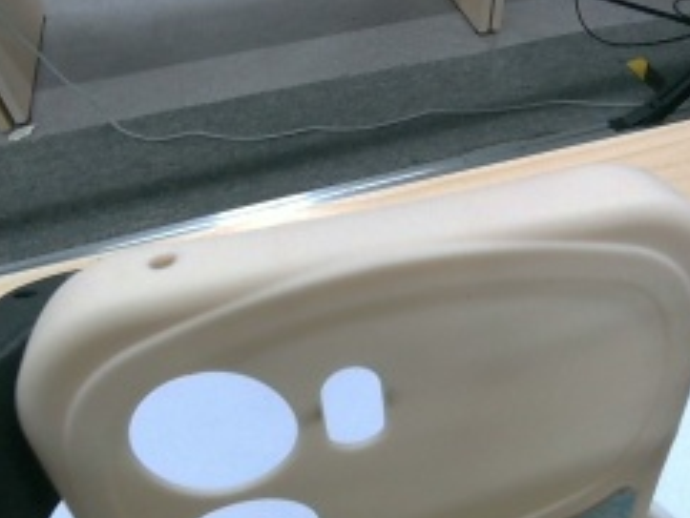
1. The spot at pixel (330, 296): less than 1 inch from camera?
no
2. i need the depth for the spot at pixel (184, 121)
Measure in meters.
1.475
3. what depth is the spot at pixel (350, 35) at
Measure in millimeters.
1664
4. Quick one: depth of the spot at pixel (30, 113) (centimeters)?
153.8
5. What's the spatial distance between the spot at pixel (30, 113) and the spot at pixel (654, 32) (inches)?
62.9
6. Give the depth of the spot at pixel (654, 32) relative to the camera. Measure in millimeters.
1569
